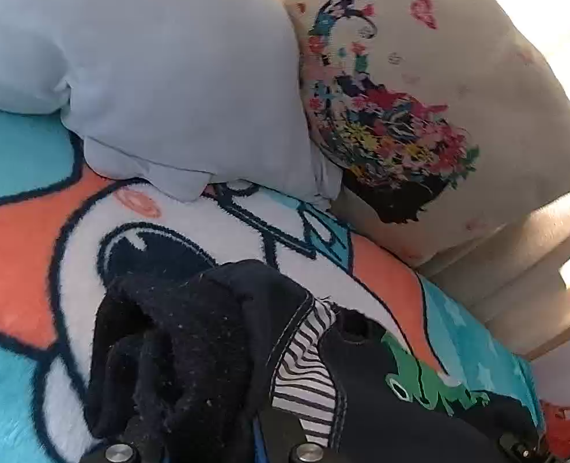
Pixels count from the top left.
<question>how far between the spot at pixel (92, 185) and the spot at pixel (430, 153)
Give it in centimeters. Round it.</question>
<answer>That's roughly 28 cm.</answer>
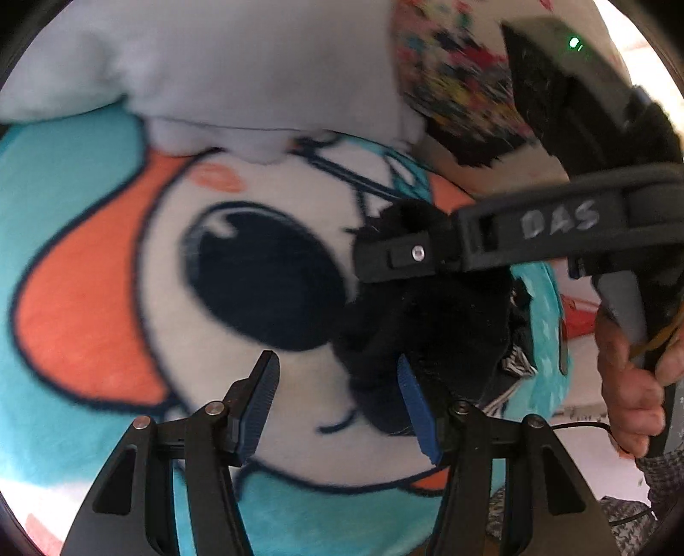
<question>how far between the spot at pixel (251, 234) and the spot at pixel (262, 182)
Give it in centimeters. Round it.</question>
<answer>That's roughly 4 cm.</answer>
